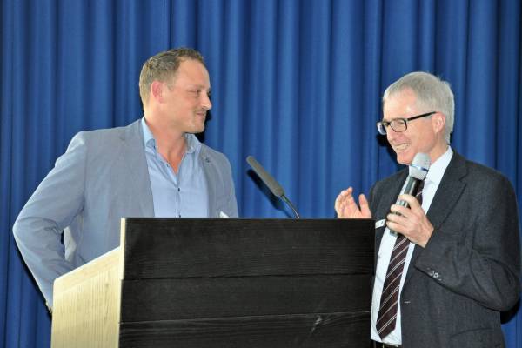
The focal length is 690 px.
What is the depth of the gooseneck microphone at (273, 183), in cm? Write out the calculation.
Opposite edges: (248, 156), (300, 218)
Real span across the view ~ 26.8 cm
Span in pixels = sqrt((300 - 248)**2 + (218 - 156)**2) = 81 px
Distance = focal length * real span / span in pixels = 690 * 26.8 / 81 = 228.3 cm
